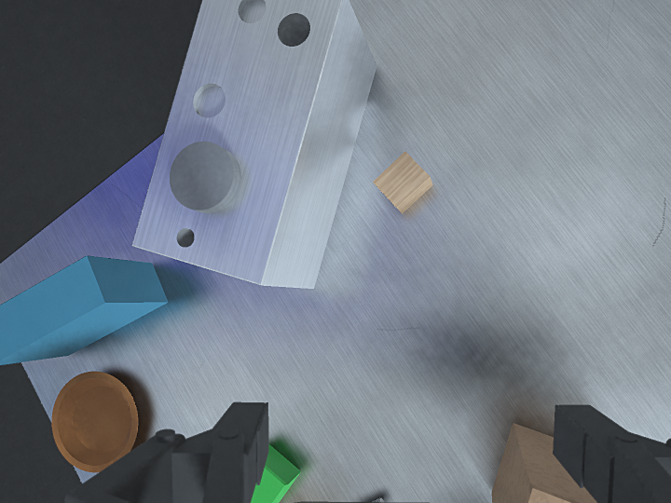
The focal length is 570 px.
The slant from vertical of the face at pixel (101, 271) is 0°.
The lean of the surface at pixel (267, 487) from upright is 90°.
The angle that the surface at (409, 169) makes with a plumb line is 90°.
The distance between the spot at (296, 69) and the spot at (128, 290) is 0.146 m.
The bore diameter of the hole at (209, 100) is 0.015 m.
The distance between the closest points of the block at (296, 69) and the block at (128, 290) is 0.035 m.
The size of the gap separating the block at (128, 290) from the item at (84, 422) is 0.015 m.
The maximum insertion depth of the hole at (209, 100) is 0.003 m.
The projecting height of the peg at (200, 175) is 0.008 m.
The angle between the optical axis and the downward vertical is 15°.
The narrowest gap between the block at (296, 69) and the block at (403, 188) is 0.020 m.
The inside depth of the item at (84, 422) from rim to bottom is 0.007 m.
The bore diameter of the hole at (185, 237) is 0.008 m.
